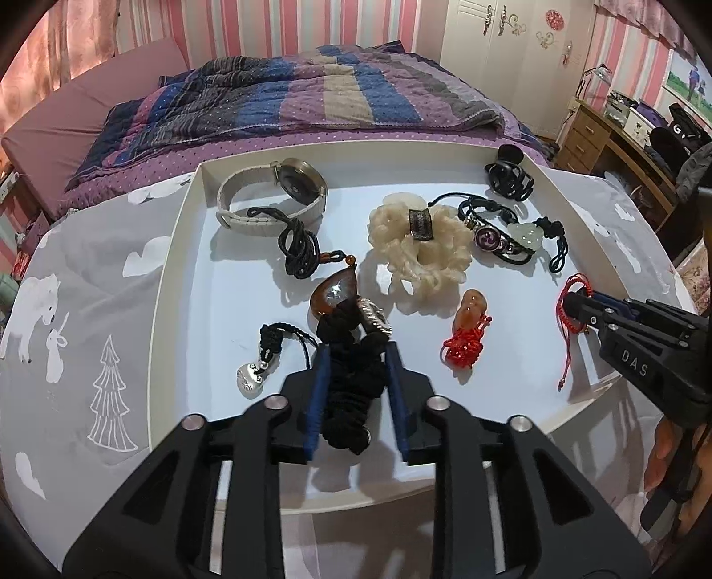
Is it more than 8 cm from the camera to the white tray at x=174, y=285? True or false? True.
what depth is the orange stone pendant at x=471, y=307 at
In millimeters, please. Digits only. 157
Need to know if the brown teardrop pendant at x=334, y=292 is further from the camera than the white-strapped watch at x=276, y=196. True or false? False.
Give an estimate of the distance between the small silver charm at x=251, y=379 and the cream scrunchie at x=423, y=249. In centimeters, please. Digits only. 13.1
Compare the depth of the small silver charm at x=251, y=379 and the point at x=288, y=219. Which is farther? point at x=288, y=219
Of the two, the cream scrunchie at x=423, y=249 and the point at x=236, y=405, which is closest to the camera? point at x=236, y=405
